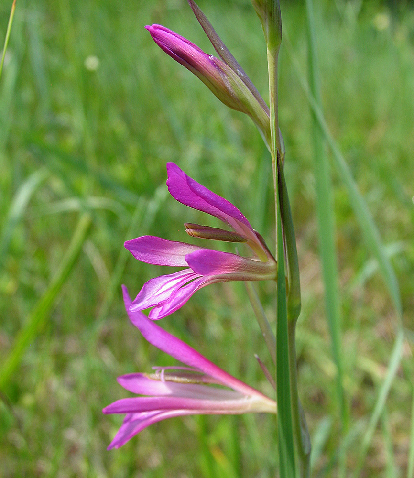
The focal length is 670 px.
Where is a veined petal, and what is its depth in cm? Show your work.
Location: (187, 405)
Edge pixels: (102, 410), (271, 405)
Apparent span = √((271 - 102)² + (410 - 405)²) = 169 px
Real span ≈ 4.1 cm
Distance from the camera = focal length × real span / apparent span = 670 × 4.1 / 169 = 16.3 cm
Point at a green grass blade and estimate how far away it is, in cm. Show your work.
Location: (354, 195)
Edge pixels: (285, 34), (401, 313)
Apparent span = √((401 - 285)² + (313 - 34)²) = 302 px
Real span ≈ 8.8 cm
Distance from the camera = focal length × real span / apparent span = 670 × 8.8 / 302 = 19.5 cm
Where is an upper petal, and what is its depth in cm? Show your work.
Location: (174, 387)
Edge pixels: (118, 381), (242, 396)
Apparent span = √((242 - 118)² + (396 - 381)²) = 125 px
Real span ≈ 3.2 cm
Distance from the camera = focal length × real span / apparent span = 670 × 3.2 / 125 = 17.2 cm
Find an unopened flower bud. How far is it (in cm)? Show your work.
Location: (213, 75)
Edge pixels: (152, 25), (269, 124)
Apparent span = √((269 - 152)² + (124 - 25)²) = 153 px
Real span ≈ 3.4 cm
Distance from the camera = focal length × real span / apparent span = 670 × 3.4 / 153 = 14.9 cm
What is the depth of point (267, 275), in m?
0.149
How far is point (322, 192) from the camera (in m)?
0.192
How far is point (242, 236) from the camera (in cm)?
15.0
